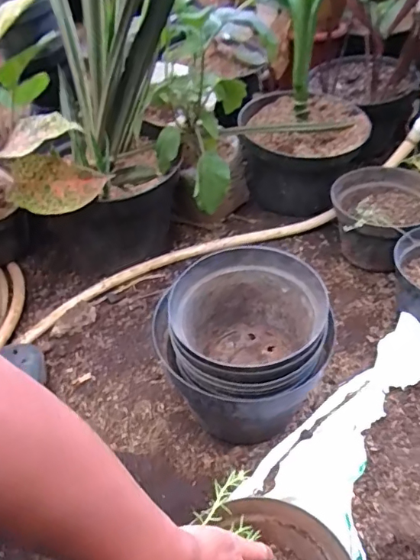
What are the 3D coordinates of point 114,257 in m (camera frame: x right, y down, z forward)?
(-0.170, -0.040, 0.867)

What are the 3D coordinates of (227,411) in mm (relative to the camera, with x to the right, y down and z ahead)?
(20, 147, 539)

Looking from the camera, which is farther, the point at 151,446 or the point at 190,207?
the point at 190,207

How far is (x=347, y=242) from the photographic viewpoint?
883 mm

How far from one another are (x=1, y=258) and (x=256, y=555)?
0.70 meters

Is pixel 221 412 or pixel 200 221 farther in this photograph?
pixel 200 221

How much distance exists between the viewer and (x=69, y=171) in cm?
72.2

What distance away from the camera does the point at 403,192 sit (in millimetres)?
888

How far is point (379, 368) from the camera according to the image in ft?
2.21

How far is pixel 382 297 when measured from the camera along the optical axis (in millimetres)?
836

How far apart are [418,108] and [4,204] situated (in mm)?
735

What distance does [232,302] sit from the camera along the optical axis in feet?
2.12

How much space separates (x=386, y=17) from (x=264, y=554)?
904 millimetres

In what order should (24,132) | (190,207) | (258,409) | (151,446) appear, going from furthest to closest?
(190,207)
(24,132)
(151,446)
(258,409)

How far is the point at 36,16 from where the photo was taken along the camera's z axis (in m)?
0.95

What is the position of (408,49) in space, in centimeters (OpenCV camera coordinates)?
(39.0, -45.3, 98.0)

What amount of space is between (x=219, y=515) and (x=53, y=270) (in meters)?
0.59

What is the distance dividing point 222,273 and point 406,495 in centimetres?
32.6

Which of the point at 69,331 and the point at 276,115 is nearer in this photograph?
the point at 69,331

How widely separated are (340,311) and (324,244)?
0.560 feet

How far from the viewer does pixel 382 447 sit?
551 millimetres

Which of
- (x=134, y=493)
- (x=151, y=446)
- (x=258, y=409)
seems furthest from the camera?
(x=151, y=446)

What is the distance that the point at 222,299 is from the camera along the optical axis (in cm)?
63.8
